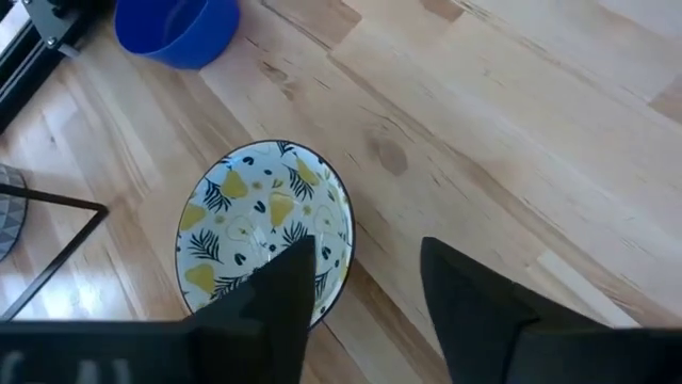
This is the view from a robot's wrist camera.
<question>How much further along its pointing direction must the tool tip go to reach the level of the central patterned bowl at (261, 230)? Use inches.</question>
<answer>Around 5.0 inches.</answer>
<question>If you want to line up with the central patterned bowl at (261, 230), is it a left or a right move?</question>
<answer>Left.</answer>
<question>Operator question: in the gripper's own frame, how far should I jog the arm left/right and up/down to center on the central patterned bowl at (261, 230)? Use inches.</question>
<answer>Left by 2.7 inches; down by 2.1 inches.</answer>
